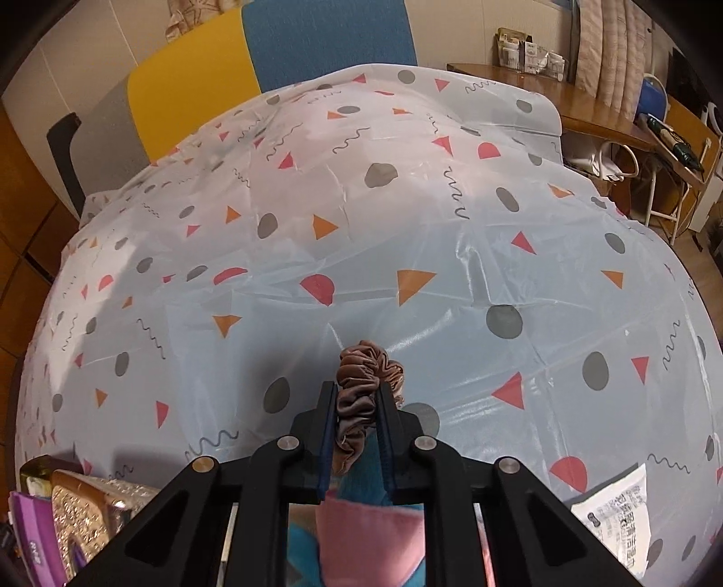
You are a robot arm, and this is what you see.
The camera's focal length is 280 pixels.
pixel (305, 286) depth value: 23.3 centimeters.
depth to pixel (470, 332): 19.0 centimeters.
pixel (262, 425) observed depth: 18.1 centimeters.
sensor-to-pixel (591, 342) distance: 16.5 centimeters.
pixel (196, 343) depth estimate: 22.2 centimeters.
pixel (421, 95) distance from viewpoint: 34.4 centimeters.
